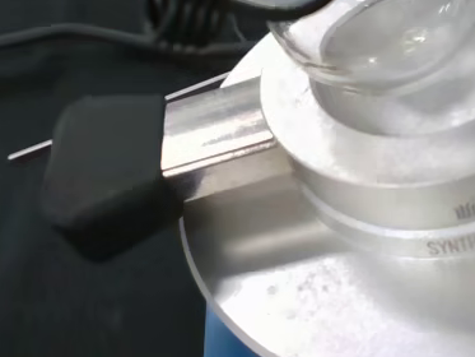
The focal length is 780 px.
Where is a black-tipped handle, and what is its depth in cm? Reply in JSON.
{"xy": [107, 198], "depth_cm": 18.1}
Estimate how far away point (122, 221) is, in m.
0.183
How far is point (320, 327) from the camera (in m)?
0.170
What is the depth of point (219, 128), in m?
0.188
